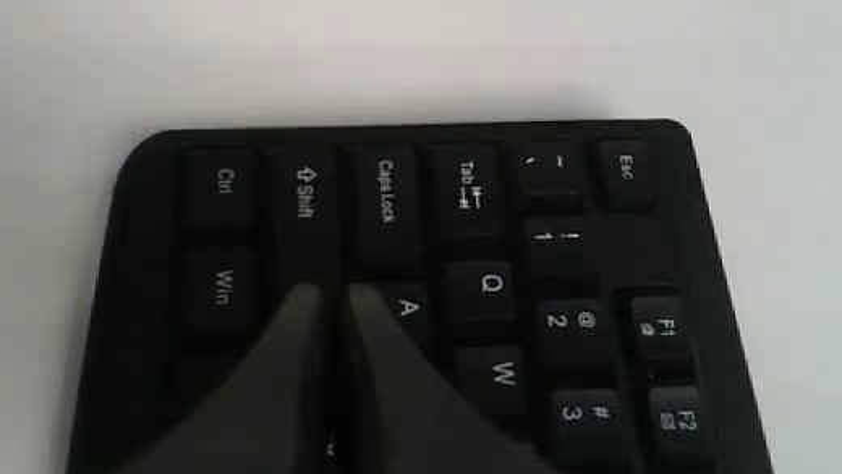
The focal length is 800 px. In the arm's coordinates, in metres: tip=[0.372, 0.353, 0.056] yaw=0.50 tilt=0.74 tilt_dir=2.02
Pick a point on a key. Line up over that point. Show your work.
Key: at (221, 186)
Spot straight below the gripper: (308, 417)
Error right in the image ≈ -0.022 m
Error up in the image ≈ 0.049 m
Image right, in the arm's axes = (cos(yaw), sin(yaw)) = (cos(0.50), sin(0.50)) = (0.878, 0.479)
Image up, in the arm's axes = (-sin(yaw), cos(yaw)) = (-0.479, 0.878)
Move = error right × image right + error up × image up = -0.022 × (0.878, 0.479) + 0.049 × (-0.479, 0.878) = (-0.043, 0.032) m
Goal = tip + move = (0.372, 0.353) + (-0.043, 0.032) = (0.329, 0.385) m
Distance to move = √((-0.043)² + 0.032²) = 0.054 m
Lined up to begin with (within 0.02 m)? 0.054 ≥ 0.02, so no
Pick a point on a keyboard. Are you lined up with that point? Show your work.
Keyboard: at (541, 254)
Spot straight below the gripper: (308, 417)
Error right in the image ≈ 0.050 m
Error up in the image ≈ 0.034 m
Image right, in the arm's axes = (cos(yaw), sin(yaw)) = (cos(0.50), sin(0.50)) = (0.878, 0.479)
Image up, in the arm's axes = (-sin(yaw), cos(yaw)) = (-0.479, 0.878)
Move = error right × image right + error up × image up = 0.050 × (0.878, 0.479) + 0.034 × (-0.479, 0.878) = (0.028, 0.054) m
Goal = tip + move = (0.372, 0.353) + (0.028, 0.054) = (0.400, 0.407) m
Distance to move = √(0.028² + 0.054²) = 0.061 m
Lined up (within 0.02 m)? 0.061 ≥ 0.02, so no
